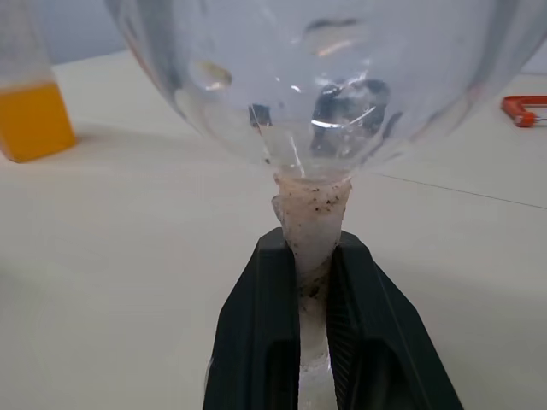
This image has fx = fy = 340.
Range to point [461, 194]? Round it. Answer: 20 cm.
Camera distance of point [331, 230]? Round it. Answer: 7 cm.
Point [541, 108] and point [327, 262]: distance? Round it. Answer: 35 cm.
